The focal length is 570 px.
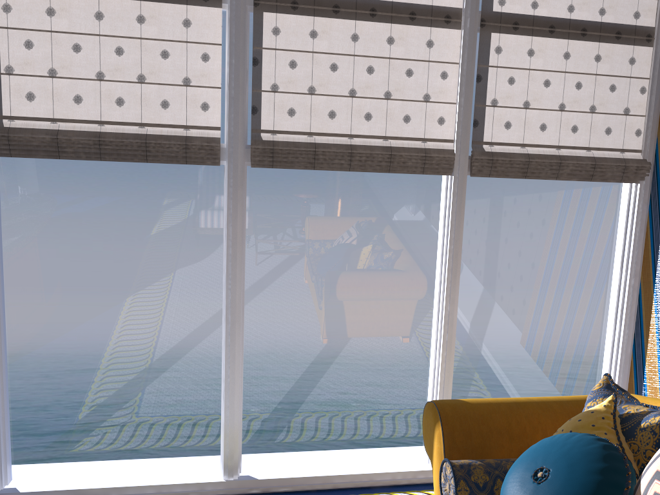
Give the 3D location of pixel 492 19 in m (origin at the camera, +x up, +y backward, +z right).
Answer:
(1.56, -3.80, 1.00)

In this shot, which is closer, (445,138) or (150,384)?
(445,138)

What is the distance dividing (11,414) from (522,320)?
21.9 m

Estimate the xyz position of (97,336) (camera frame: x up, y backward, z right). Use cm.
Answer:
(-330, -2270, -974)

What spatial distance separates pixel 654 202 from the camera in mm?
4122

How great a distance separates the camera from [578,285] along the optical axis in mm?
27086

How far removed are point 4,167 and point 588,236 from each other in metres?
25.6

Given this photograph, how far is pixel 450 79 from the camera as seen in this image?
3.81 meters

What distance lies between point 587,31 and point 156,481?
13.9 ft

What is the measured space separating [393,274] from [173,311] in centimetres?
992

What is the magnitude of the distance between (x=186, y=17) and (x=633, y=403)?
315cm

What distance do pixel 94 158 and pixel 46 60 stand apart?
617 millimetres

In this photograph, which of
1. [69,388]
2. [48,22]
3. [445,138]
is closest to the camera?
[48,22]

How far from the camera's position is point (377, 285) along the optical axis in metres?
26.4

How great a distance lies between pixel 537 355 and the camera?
26896 mm

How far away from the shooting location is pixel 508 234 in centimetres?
2731

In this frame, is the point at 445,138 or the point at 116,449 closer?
the point at 445,138

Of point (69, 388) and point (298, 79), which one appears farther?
point (69, 388)

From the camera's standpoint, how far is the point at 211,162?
3.60m

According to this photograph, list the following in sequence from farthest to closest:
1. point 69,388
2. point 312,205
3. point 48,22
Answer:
point 312,205, point 69,388, point 48,22

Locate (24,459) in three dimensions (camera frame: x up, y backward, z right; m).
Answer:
(-7.91, -22.00, -12.24)

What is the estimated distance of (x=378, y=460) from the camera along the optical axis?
30.9 feet

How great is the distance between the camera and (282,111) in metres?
3.64
